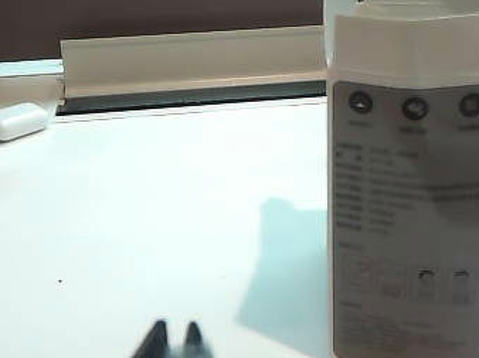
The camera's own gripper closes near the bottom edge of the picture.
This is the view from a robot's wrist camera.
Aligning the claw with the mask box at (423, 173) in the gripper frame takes 8.9 cm right and 9.0 cm down.
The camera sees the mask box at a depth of 28.1 cm.
